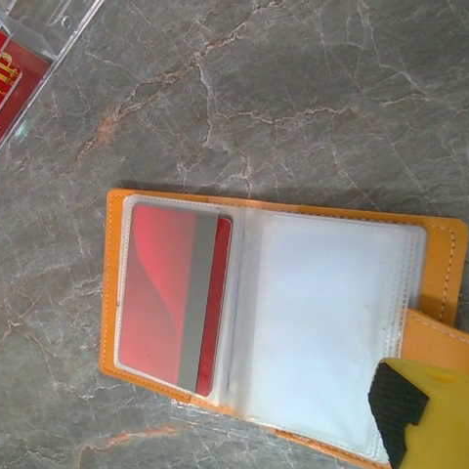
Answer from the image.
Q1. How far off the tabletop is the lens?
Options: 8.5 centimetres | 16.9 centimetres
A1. 16.9 centimetres

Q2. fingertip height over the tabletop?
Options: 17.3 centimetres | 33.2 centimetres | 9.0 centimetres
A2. 9.0 centimetres

